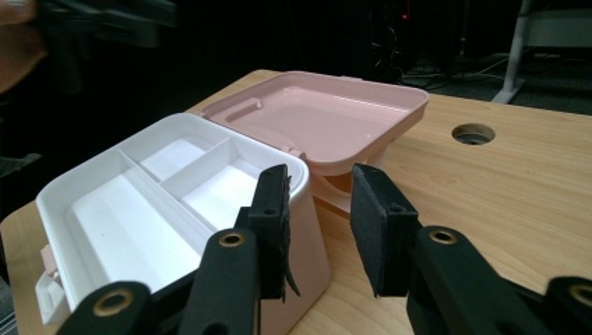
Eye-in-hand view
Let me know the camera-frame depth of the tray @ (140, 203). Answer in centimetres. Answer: 26.9 cm.
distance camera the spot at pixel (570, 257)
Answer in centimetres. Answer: 24.9 cm.
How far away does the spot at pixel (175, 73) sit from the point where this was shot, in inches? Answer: 44.3 in.
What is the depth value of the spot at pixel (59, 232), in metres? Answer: 0.228 m.
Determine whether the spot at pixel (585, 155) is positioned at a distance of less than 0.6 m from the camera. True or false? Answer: True.
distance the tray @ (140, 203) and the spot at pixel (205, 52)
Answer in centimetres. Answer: 107.7 cm.
